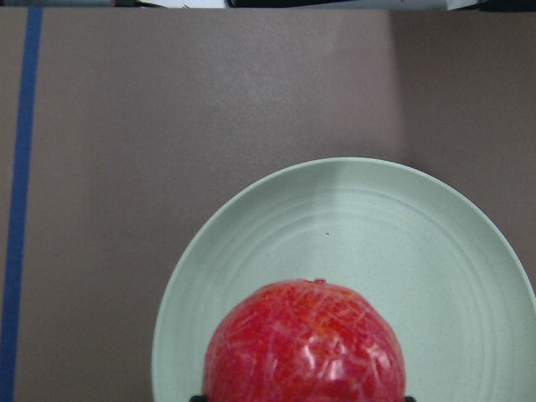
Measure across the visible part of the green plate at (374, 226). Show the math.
Actual span: about 20.7 cm
Edges: (170, 280), (528, 280)
Span in the image = 528 - 170 = 358 px
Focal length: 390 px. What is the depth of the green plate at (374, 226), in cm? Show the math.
Distance from the camera = focal length * actual span / span in the image = 390 * 20.7 / 358 = 22.6 cm
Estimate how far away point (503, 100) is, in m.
0.27
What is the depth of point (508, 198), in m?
0.26
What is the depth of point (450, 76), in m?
0.27
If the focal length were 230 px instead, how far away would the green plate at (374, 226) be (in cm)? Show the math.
Distance from the camera = focal length * actual span / span in the image = 230 * 20.7 / 358 = 13.3 cm
